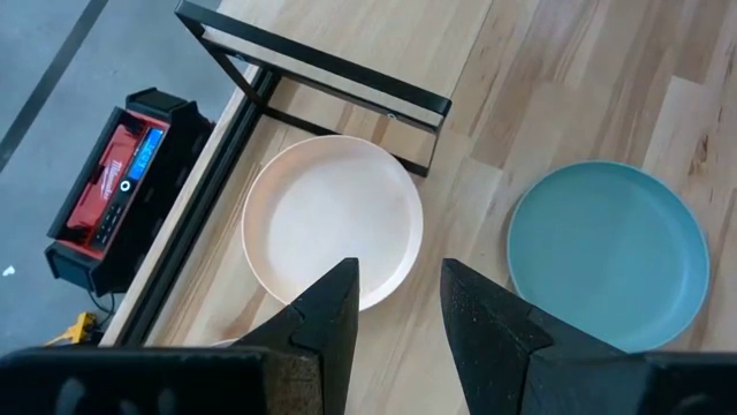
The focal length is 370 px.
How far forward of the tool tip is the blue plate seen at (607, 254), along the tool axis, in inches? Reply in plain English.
9.5 in forward.
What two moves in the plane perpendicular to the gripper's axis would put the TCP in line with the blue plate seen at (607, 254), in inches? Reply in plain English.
It's 9.0 in right and 4.5 in down.
